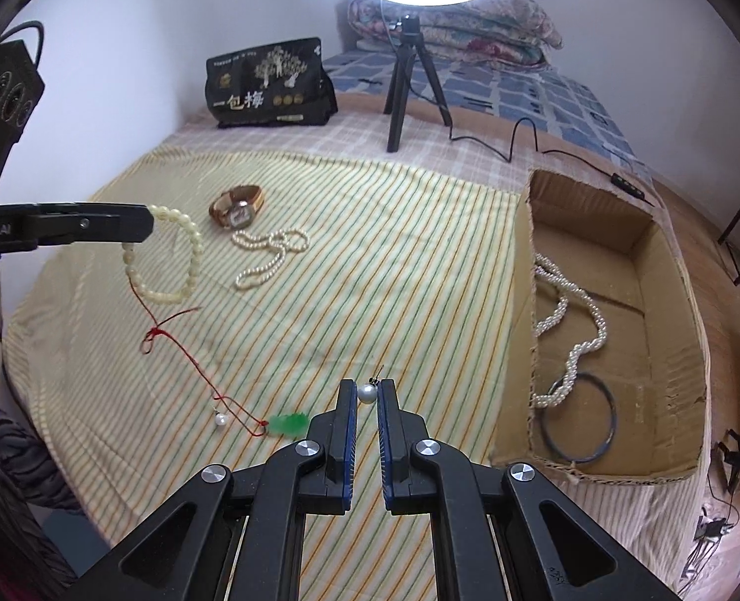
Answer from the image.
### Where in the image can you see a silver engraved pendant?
I'd need a view that shows the silver engraved pendant, and this one doesn't.

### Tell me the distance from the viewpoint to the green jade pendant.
18.8 cm

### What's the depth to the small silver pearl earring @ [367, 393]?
12.2 cm

